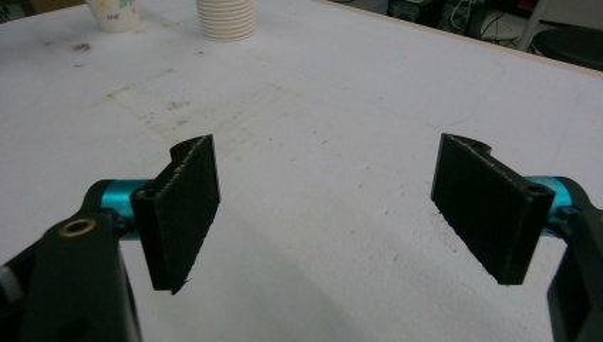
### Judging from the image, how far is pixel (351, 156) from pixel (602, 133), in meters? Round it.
0.22 meters

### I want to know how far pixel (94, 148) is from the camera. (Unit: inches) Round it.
10 inches

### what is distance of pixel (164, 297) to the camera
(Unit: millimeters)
162 millimeters

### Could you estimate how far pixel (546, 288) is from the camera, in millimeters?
164 millimeters

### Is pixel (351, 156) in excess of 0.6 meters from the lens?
no

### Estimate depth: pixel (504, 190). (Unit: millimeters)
81 millimeters

